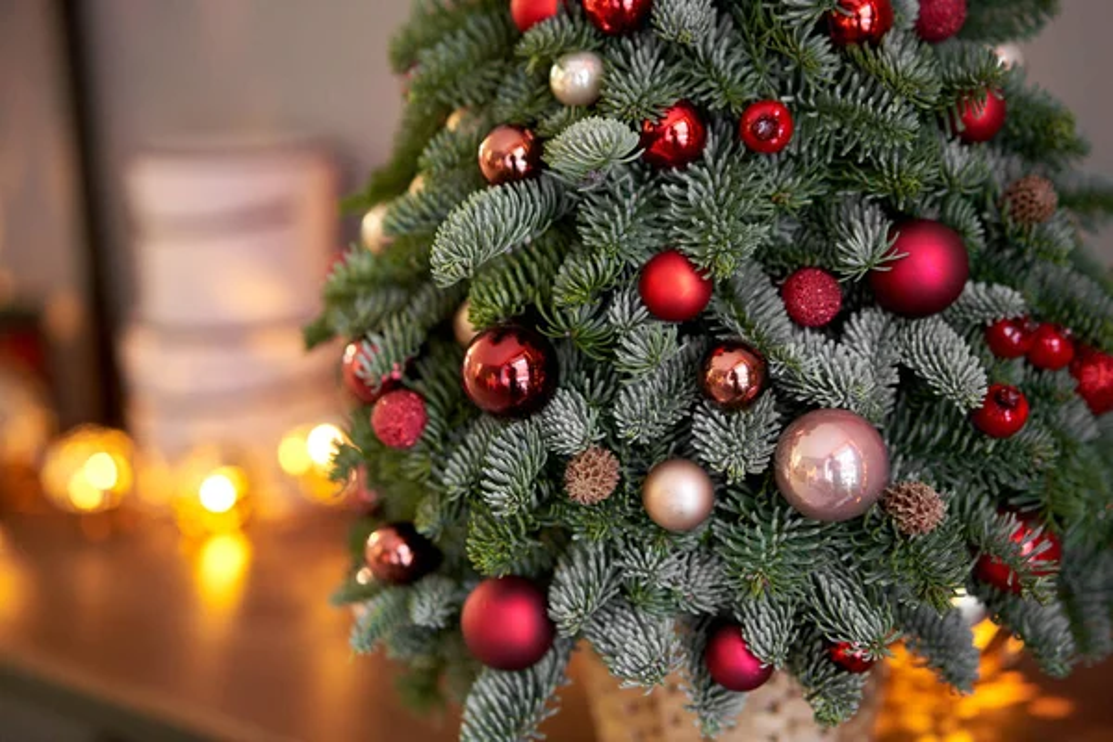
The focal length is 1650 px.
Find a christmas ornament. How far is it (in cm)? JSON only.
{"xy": [831, 464], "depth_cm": 72.4}
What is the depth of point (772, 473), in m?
0.756
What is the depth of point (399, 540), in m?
0.827
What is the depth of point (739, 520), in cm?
76.3
